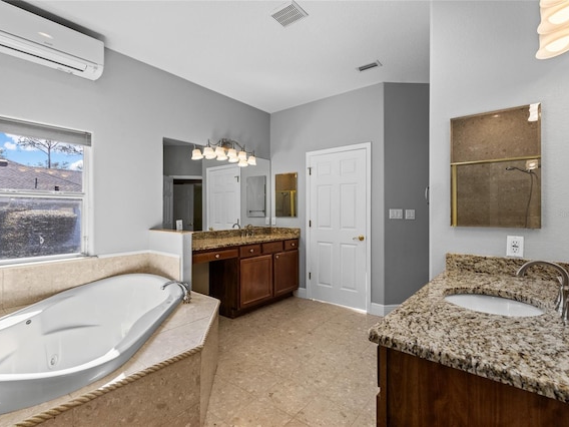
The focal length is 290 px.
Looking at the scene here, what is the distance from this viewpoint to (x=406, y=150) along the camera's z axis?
10.9 feet

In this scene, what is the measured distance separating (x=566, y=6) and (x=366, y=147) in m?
2.26

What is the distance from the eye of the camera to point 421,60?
9.24ft

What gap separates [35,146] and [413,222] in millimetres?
3670

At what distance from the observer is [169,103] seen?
2.98 meters

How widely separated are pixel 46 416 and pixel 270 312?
8.31 ft

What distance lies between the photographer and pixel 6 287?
193 cm

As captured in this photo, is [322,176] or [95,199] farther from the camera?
[322,176]

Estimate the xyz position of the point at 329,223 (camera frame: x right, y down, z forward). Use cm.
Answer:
(57, 12, 371)

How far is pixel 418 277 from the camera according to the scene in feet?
10.9

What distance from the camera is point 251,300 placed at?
3257mm

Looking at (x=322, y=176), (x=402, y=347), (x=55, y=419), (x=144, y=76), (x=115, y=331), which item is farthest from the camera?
(x=322, y=176)

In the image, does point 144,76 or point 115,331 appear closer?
point 115,331

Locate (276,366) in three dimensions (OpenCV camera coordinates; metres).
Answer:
(-0.06, 1.18, 2.21)

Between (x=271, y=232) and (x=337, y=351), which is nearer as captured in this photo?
(x=337, y=351)

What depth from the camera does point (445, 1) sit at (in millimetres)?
1743

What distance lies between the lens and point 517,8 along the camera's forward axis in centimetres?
153

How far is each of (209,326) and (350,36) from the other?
8.15 feet

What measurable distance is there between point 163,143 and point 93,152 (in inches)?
27.3

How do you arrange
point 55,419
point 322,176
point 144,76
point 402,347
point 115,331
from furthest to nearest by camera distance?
point 322,176 → point 144,76 → point 115,331 → point 55,419 → point 402,347

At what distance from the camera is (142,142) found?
2744mm

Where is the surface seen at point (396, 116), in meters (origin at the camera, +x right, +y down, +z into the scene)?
(1.26, -1.10, 3.31)

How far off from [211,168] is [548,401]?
334 centimetres
